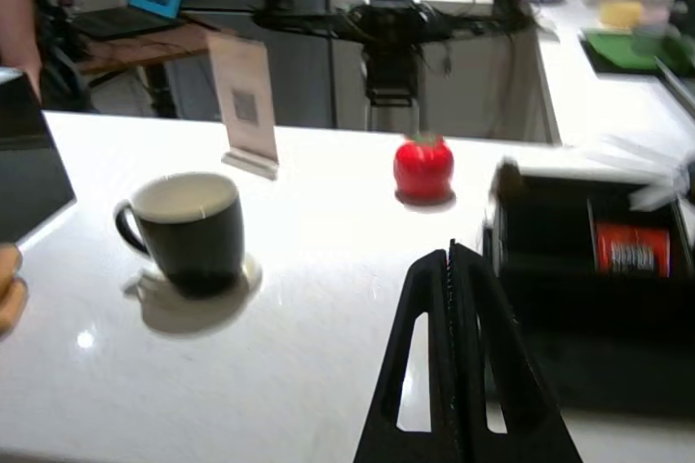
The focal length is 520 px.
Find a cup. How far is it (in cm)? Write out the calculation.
Position in the image: (196, 226)
Opposite edges: (154, 180), (241, 274)
Apparent size = sqrt((241 - 154)**2 + (274 - 180)**2) = 128 px
Actual size ~ 11.5 cm
Distance = focal length * actual size / apparent size = 520 * 11.5 / 128 = 46.7 cm
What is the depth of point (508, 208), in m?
0.498
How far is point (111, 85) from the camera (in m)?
1.458
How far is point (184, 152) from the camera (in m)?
0.747
